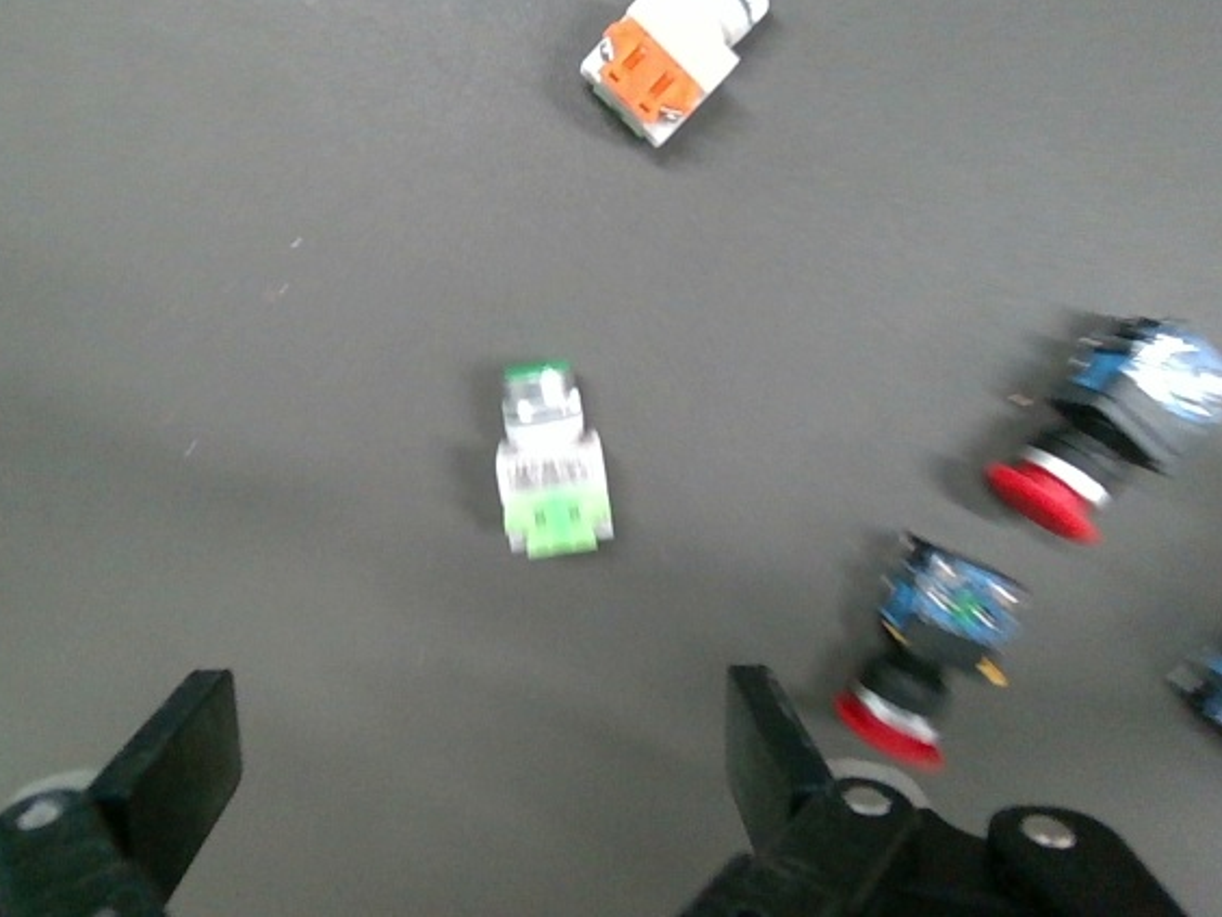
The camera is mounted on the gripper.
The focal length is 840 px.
[INFO] the green-capped button seen at <549, 469> span: 0.065 m
[INFO] range the green-capped button seen at <549, 469> to the orange-capped button seen at <685, 37>: 0.144 m
[INFO] breadth of the green-capped button seen at <549, 469>: 0.036 m
[INFO] the green-capped button seen at <549, 469> camera distance: 0.283 m
[INFO] camera-to-red-capped switches seen at <932, 638> distance: 0.292 m
